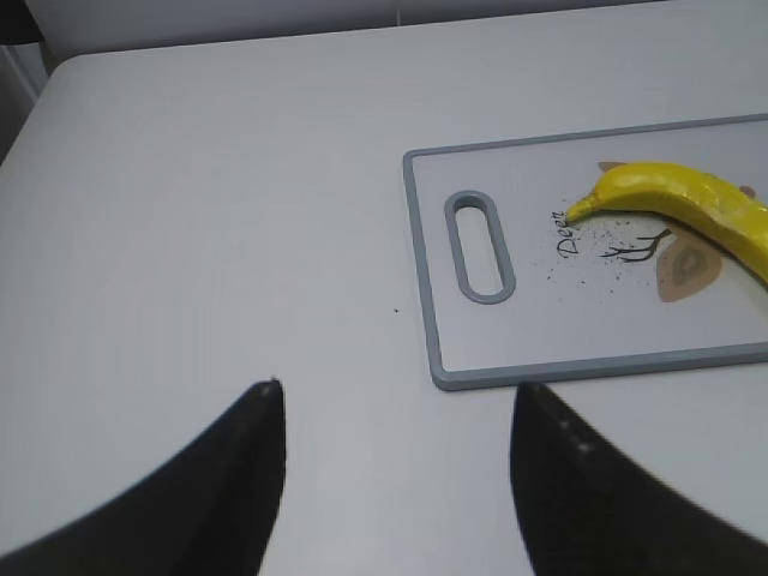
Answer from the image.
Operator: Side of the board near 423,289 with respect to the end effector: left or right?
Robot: Right
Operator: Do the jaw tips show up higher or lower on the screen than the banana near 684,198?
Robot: Lower
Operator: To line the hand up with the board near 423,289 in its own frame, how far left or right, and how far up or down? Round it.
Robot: Right 2 cm, down 8 cm
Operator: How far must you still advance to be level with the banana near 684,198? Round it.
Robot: 29 cm
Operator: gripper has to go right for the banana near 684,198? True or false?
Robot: True
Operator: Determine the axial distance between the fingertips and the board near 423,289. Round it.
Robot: 26 cm
